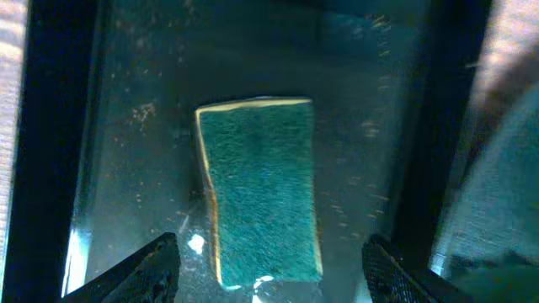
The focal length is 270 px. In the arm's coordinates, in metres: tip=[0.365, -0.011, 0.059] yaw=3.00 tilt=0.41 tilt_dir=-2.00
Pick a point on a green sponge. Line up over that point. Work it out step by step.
Green sponge: at (255, 130)
Where the gripper would land: (260, 218)
Error right in the picture ≈ -0.004 m
Error up in the picture ≈ 0.041 m
Picture right, in the arm's axes = (cos(yaw), sin(yaw)) = (cos(3.00), sin(3.00)) = (-0.990, 0.141)
Picture up, in the arm's axes = (-sin(yaw), cos(yaw)) = (-0.141, -0.990)
Move = error right * picture right + error up * picture up = -0.004 * (-0.990, 0.141) + 0.041 * (-0.141, -0.990) = (-0.002, -0.041) m
Target = tip + move = (0.365, -0.011) + (-0.002, -0.041) = (0.363, -0.052) m
Distance to move = sqrt((-0.002)^2 + (-0.041)^2) = 0.041 m
Already lined up (within 0.02 m)? 0.041 >= 0.02, so no
